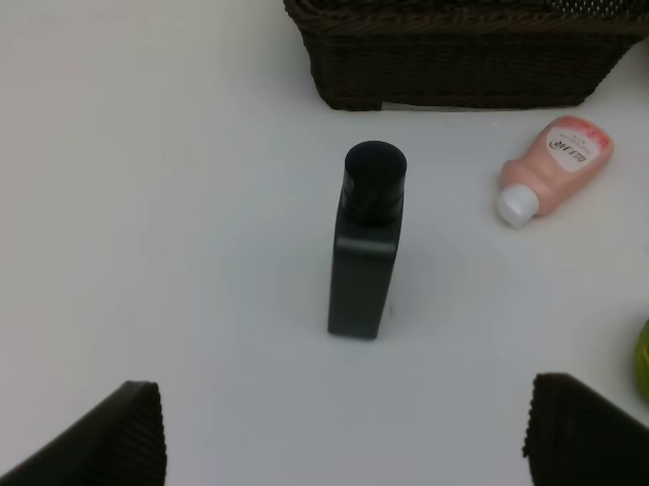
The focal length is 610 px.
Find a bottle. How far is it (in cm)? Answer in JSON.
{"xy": [363, 248], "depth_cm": 31.7}
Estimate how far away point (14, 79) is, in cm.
53.2
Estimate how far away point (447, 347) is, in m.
0.403
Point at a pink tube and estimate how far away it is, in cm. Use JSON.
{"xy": [557, 165], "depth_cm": 46.4}
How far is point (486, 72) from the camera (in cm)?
49.7
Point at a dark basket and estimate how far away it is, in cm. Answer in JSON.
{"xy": [456, 55], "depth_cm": 47.7}
